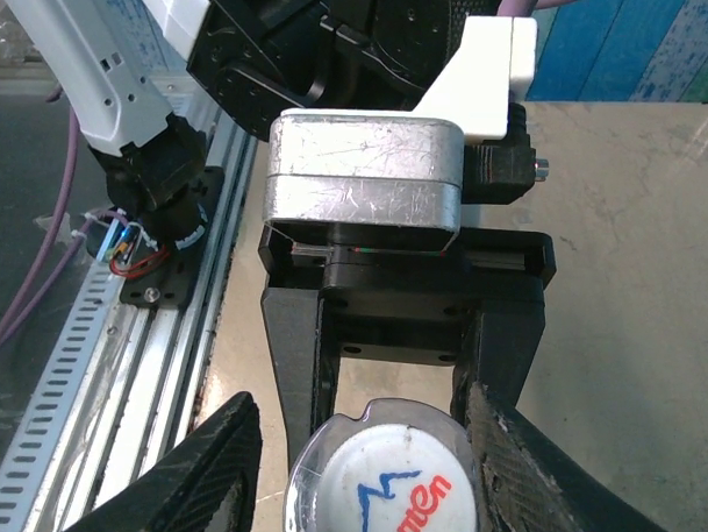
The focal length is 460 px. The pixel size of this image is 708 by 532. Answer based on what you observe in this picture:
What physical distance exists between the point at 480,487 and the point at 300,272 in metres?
0.096

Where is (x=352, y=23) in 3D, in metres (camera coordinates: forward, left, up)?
(0.174, 0.000, 0.094)

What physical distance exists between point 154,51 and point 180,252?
0.373 metres

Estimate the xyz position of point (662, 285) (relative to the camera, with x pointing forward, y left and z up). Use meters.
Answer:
(0.469, -0.322, -0.020)

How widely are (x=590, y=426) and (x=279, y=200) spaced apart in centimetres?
39.8

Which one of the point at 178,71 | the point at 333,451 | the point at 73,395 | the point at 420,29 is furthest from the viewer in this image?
the point at 178,71

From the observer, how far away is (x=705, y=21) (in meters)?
0.612

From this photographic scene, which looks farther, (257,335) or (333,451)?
(257,335)

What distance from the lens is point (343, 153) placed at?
9.2 cm

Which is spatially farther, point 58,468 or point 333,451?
point 58,468

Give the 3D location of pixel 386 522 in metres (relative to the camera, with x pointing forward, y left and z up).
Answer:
(0.084, -0.006, -0.047)

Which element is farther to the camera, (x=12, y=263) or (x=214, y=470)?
(x=12, y=263)

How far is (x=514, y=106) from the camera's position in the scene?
0.346 feet

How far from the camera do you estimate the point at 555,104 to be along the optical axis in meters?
0.647

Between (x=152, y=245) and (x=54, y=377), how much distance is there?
155 mm

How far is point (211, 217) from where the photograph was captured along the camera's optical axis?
1.711 ft

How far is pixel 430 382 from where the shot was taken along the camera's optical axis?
0.414 m

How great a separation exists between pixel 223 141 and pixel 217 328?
0.278m

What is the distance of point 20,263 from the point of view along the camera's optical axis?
1.628 feet

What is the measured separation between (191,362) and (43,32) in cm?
28.7

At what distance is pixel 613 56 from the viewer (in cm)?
65.6

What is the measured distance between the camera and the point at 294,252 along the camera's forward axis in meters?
0.162

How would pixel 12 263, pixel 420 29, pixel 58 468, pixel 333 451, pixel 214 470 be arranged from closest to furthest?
1. pixel 214 470
2. pixel 333 451
3. pixel 420 29
4. pixel 58 468
5. pixel 12 263
